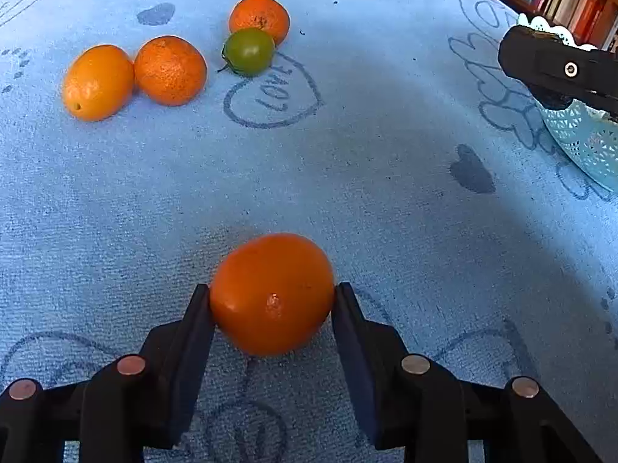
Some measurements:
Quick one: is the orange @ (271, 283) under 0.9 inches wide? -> No.
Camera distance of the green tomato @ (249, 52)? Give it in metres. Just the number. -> 0.206
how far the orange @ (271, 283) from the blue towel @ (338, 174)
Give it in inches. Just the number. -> 3.7
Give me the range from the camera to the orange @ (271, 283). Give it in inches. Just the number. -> 4.0
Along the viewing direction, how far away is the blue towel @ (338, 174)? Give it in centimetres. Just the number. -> 18.1
